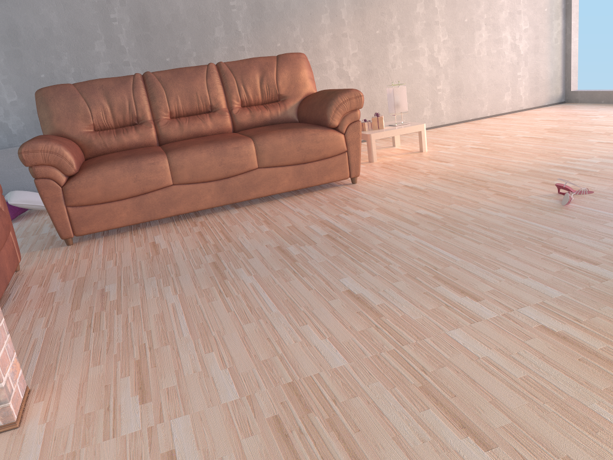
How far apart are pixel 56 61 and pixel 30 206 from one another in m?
1.28

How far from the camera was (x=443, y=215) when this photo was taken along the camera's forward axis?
110 inches

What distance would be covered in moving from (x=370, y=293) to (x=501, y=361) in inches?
24.6

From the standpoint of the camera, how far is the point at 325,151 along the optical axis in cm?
360

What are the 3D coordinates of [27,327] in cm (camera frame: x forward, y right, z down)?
(214, -112, 39)

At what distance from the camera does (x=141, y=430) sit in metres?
1.39

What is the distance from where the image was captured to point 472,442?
3.88 feet

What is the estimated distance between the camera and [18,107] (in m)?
4.49

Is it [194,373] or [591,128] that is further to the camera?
[591,128]

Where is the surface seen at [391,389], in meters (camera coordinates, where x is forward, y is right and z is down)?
(1.41, 0.23, 0.42)

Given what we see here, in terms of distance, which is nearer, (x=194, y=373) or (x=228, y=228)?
(x=194, y=373)

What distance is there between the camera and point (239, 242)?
284 cm

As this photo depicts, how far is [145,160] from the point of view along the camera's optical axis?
3270 mm

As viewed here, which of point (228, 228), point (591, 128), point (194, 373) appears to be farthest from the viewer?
point (591, 128)

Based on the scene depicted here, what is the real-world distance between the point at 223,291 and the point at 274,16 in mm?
3592

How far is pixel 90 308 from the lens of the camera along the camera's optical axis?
7.35 ft

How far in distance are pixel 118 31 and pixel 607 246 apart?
4.16 meters

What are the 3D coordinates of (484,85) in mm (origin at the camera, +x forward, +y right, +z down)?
(5922, 1987, -1606)

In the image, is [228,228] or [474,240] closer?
[474,240]

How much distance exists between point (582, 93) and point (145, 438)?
628 centimetres

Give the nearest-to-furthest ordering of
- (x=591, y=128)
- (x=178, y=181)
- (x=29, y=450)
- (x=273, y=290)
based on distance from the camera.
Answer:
(x=29, y=450) < (x=273, y=290) < (x=178, y=181) < (x=591, y=128)

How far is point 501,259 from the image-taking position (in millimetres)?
2135

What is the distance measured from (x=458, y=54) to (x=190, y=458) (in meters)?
5.44
